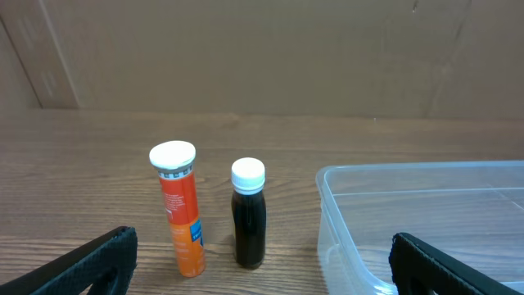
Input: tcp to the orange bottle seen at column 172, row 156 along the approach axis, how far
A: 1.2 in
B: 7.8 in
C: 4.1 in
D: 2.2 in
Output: C
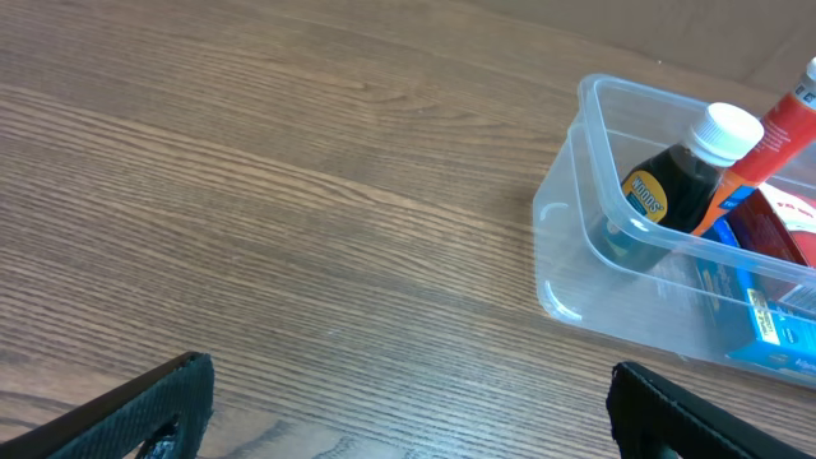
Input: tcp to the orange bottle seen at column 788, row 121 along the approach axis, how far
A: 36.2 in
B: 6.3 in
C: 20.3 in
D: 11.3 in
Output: B
